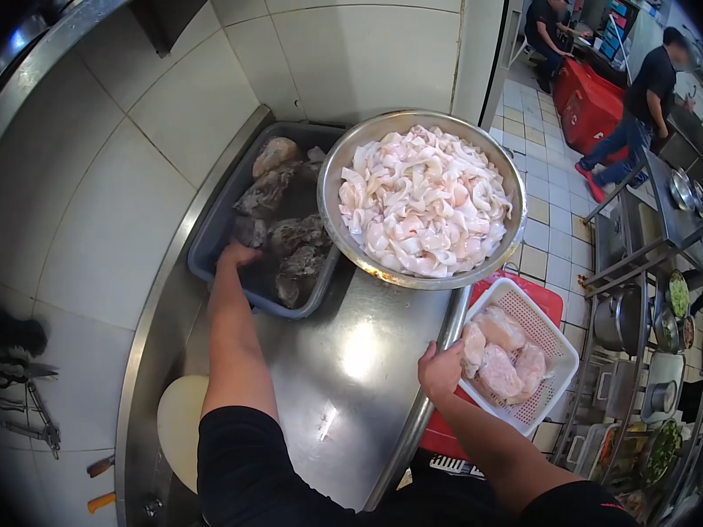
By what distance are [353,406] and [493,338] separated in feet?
1.606

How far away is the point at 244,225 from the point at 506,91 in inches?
103.31

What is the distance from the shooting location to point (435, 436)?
26.41 inches

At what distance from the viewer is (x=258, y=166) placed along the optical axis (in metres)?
0.686

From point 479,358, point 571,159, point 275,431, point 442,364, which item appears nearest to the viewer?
point 275,431

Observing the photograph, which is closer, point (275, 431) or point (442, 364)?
point (275, 431)

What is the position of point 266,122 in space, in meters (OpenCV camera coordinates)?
(-0.262, -0.437, 0.724)

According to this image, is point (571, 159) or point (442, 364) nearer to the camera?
point (442, 364)

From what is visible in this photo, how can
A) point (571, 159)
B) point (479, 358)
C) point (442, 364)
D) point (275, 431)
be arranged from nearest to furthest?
point (275, 431), point (442, 364), point (479, 358), point (571, 159)

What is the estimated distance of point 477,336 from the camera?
676 mm

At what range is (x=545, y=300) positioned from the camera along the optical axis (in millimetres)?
776

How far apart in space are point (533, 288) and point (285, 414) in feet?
2.971

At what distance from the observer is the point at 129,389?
1.485 feet

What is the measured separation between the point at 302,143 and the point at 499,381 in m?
0.921

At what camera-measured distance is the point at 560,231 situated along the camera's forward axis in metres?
1.393

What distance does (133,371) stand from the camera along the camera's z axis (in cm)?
46.7

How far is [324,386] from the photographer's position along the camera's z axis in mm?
585

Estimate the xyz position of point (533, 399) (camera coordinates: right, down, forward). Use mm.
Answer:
(602, 451, 660)

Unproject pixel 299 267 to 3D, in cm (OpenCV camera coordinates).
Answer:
(-11.4, 0.9, 58.6)

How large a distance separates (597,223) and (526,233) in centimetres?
55.2

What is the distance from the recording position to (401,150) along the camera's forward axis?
49.7 centimetres

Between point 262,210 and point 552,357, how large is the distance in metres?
1.032
